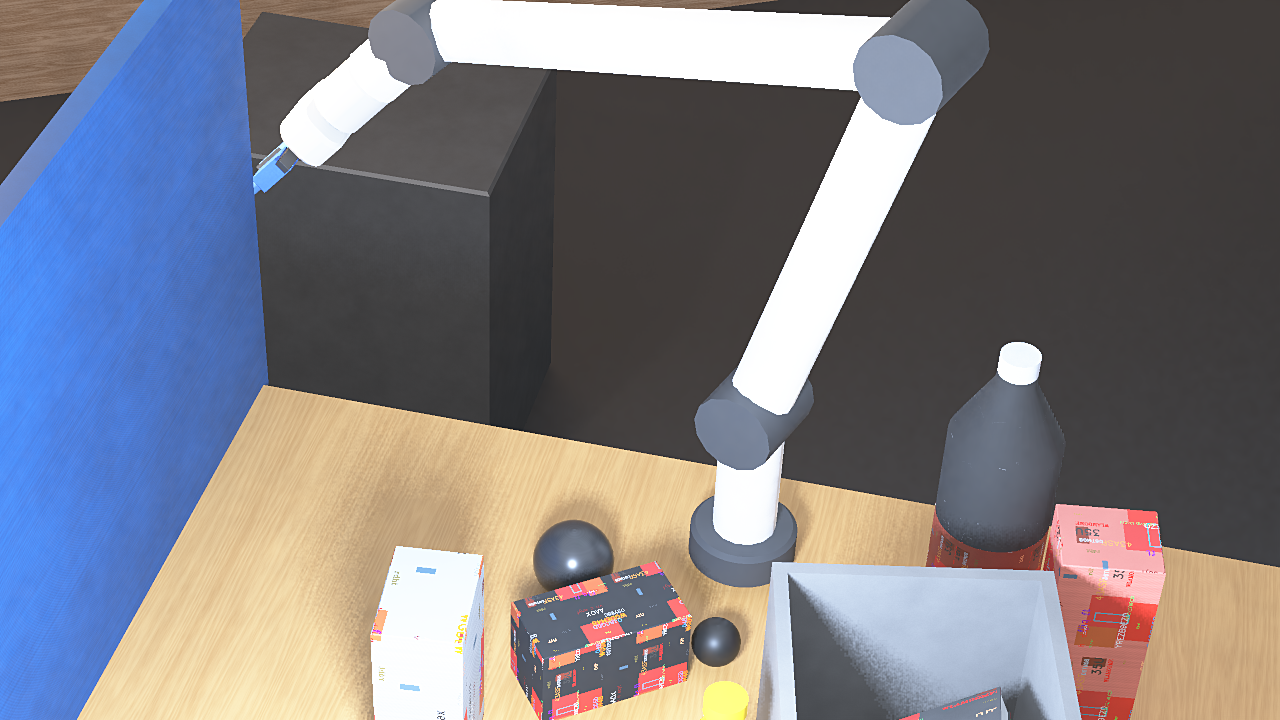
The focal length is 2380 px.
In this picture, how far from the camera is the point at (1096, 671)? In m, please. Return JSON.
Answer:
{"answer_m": 1.76}
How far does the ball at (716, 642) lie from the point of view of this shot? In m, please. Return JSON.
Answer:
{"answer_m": 1.88}
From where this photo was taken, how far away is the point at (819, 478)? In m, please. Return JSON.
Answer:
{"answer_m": 3.40}
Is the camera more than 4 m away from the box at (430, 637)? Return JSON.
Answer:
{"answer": false}
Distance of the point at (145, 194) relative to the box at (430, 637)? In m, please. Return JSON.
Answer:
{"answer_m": 0.40}
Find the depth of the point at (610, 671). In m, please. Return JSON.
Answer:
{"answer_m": 1.84}
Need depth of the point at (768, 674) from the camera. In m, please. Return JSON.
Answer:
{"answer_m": 1.68}
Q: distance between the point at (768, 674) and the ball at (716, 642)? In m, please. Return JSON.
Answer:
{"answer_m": 0.20}
